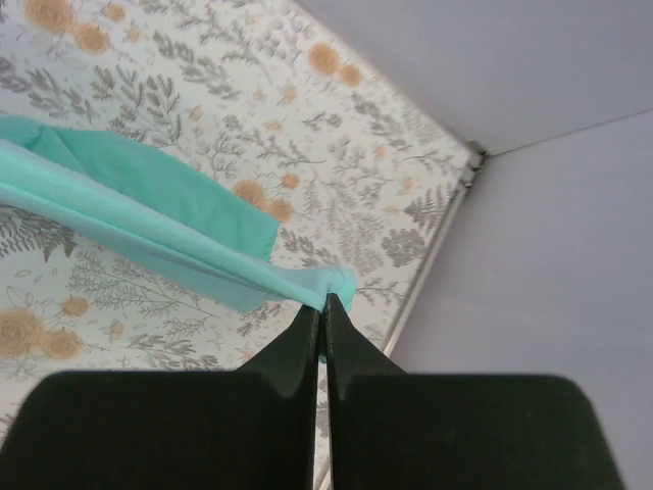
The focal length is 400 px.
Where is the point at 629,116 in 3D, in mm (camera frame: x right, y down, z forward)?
(326, -143, 428)

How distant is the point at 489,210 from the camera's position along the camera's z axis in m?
0.549

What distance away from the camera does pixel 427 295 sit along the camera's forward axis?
57.2 centimetres

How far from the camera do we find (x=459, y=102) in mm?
539

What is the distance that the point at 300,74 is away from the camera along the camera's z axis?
0.491m

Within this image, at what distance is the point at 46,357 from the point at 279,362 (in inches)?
16.26

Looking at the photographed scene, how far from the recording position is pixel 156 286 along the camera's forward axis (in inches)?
16.83

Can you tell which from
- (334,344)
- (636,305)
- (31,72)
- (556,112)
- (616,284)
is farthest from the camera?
(556,112)

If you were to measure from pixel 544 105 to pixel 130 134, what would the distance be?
18.51 inches

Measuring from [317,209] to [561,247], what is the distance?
0.275 metres

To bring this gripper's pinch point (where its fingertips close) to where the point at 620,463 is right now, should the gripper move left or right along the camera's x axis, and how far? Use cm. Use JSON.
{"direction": "right", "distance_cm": 21.4}

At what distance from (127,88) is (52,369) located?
0.294 metres

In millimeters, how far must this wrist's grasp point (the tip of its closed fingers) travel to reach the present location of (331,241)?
357

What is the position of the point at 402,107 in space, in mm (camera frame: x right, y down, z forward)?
(104, -194, 547)

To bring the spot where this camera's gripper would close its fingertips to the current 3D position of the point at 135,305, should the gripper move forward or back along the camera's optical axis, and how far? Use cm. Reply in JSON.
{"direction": "forward", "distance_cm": 27.0}

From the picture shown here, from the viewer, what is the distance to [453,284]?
536 millimetres

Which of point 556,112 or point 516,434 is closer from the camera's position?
point 516,434

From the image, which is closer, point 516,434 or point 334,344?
point 516,434

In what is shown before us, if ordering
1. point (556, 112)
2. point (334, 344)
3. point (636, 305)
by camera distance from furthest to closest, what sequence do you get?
1. point (556, 112)
2. point (636, 305)
3. point (334, 344)

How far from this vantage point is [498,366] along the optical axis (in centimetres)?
41.3

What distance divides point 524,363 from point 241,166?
1.201 feet

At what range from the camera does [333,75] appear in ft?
1.668

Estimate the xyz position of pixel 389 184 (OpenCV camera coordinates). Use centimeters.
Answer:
(8.4, -8.7, 53.8)

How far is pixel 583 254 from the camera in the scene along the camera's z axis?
39.4 cm

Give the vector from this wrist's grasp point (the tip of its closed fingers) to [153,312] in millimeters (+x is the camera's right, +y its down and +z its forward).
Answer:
(-184, 48, 277)

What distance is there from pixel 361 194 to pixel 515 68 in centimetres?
22.6

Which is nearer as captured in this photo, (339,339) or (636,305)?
(339,339)
